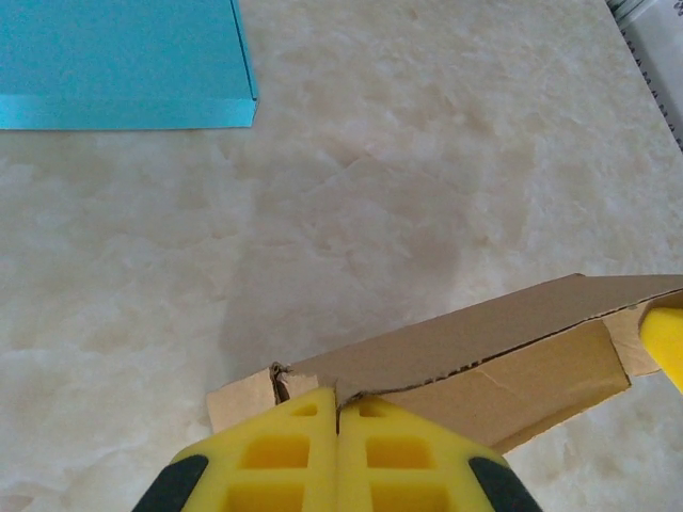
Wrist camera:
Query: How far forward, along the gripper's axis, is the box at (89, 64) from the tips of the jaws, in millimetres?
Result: 224 millimetres forward.
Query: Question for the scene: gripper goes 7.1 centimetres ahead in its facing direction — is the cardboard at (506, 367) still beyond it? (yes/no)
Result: no
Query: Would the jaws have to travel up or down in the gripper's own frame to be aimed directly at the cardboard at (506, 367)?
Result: The gripper should go down.
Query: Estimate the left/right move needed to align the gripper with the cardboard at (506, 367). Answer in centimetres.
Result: That's 6 centimetres to the right.
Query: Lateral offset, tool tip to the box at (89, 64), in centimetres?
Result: Maybe 16 centimetres to the left.
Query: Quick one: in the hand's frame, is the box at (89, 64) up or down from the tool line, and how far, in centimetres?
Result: Move 7 centimetres up.
